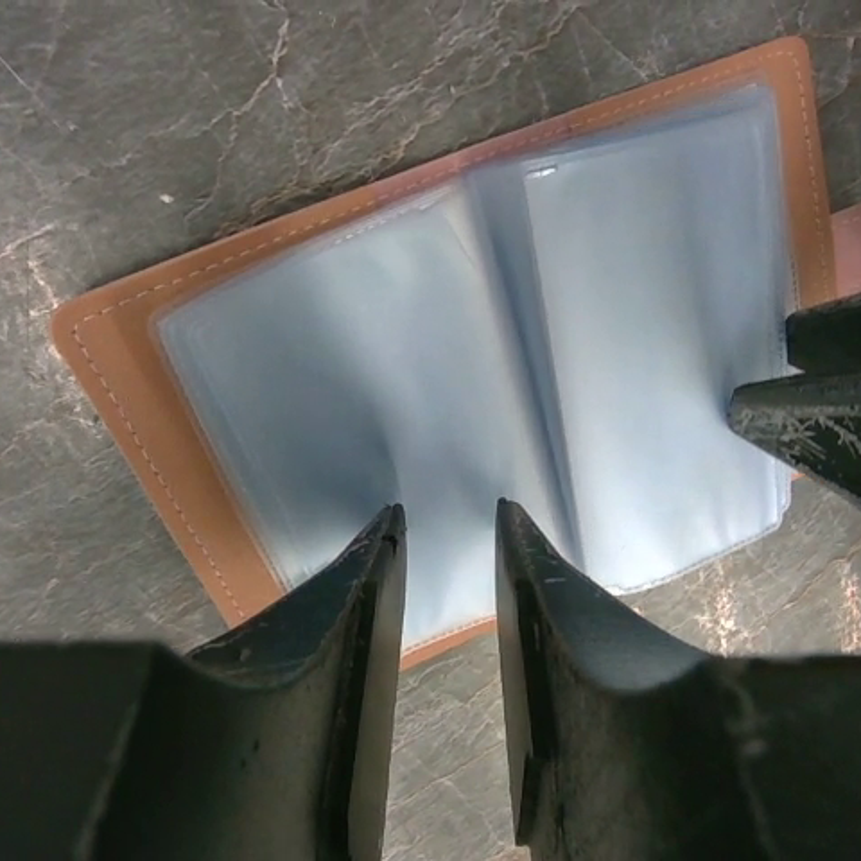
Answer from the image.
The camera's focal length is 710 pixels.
For alignment with the tan cover at (x=101, y=330), the direction of travel is left.
Looking down the gripper's axis, the fingertips are behind the tan cover at (x=101, y=330) by 1.4 centimeters.
